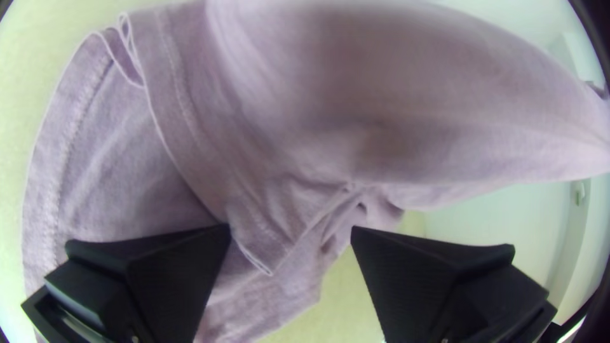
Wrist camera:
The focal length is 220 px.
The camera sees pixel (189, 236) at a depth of 7.2 centimetres.
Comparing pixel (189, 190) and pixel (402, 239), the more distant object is pixel (189, 190).
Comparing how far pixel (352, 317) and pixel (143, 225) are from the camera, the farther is pixel (352, 317).
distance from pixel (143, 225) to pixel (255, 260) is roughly 6.3 centimetres
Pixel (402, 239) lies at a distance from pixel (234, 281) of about 9.1 centimetres.
